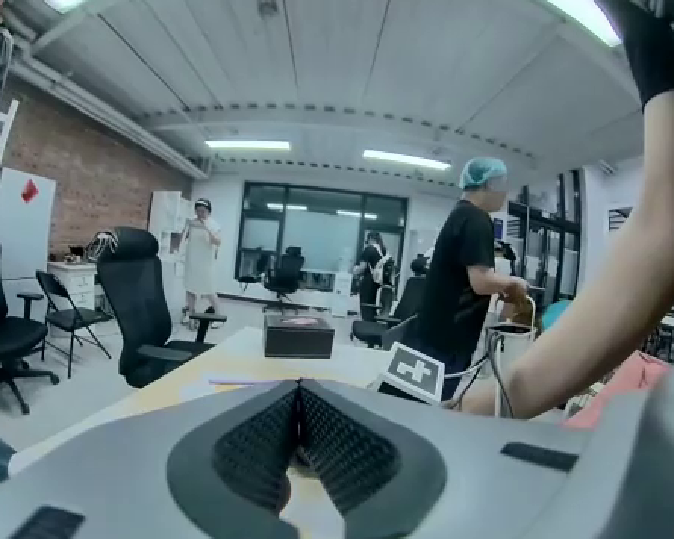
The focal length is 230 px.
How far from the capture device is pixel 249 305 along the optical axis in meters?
4.15

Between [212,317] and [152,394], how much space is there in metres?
1.06

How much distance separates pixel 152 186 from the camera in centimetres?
293.6

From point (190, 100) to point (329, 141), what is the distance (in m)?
2.10

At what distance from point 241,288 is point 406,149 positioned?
3.98m

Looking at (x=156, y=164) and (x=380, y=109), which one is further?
(x=156, y=164)

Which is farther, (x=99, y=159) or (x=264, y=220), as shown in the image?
(x=264, y=220)

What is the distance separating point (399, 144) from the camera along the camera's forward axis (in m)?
3.22

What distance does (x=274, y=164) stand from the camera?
4280 mm

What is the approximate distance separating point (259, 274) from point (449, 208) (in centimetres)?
421.8

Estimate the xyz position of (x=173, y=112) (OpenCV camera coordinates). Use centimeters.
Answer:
(-219.1, -221.5, 226.5)

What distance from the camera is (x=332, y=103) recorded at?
2358 mm

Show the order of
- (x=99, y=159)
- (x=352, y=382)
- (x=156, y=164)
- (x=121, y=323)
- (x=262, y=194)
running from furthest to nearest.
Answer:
(x=262, y=194) → (x=156, y=164) → (x=99, y=159) → (x=121, y=323) → (x=352, y=382)

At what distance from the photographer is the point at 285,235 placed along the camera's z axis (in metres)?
4.50

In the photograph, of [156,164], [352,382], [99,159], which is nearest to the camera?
[352,382]

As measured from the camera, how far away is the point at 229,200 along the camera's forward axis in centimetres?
423.6

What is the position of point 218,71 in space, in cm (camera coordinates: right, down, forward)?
(-113.6, -206.5, 168.5)

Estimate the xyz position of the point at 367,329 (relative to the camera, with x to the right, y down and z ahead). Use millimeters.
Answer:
(300, 579, 2200)

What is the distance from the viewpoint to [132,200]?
8.362 ft

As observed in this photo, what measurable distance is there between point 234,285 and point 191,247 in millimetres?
2001

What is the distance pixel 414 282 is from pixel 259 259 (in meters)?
3.17

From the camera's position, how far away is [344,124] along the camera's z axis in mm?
2519

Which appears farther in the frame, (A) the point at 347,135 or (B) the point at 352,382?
(A) the point at 347,135
